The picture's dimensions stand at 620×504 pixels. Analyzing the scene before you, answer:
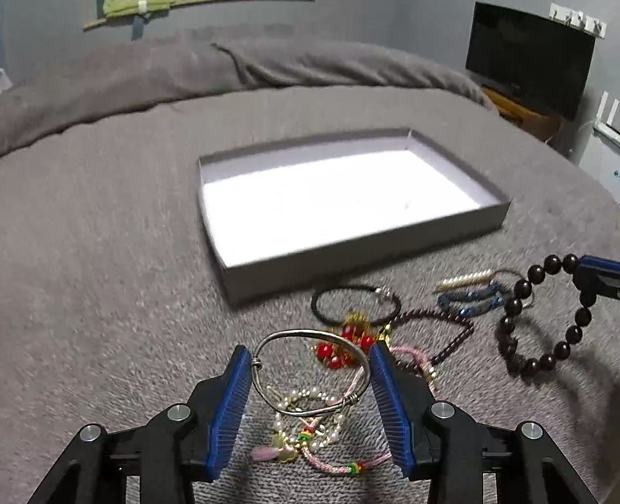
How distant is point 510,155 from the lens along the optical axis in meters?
0.468

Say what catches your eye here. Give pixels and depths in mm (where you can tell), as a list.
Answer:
- black hair tie (355, 303)
- grey blanket (59, 324): 194 mm
- silver bangle (312, 368)
- pink cord bracelet (337, 470)
- grey box (363, 255): 232 mm
- blue bracelet (471, 298)

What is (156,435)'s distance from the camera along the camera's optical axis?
60mm

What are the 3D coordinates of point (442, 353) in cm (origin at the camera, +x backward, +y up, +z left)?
(-18.4, -6.5, -8.7)

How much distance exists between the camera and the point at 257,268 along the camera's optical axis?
20.1cm

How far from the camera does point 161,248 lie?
0.867 feet

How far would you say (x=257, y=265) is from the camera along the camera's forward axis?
0.654ft

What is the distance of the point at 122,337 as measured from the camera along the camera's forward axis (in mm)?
192

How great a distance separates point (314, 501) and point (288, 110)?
0.580 meters

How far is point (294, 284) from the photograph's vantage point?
0.737ft

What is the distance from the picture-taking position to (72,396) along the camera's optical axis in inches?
5.92

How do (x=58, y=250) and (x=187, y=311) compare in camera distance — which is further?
(x=58, y=250)

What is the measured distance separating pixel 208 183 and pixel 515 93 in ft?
5.080

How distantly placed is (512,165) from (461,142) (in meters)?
0.098

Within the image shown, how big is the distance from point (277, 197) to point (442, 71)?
793 millimetres

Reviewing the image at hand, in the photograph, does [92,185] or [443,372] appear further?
[92,185]

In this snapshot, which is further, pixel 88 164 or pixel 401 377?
pixel 88 164

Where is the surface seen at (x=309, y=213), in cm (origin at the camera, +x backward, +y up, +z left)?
(-30.1, 3.7, 0.0)
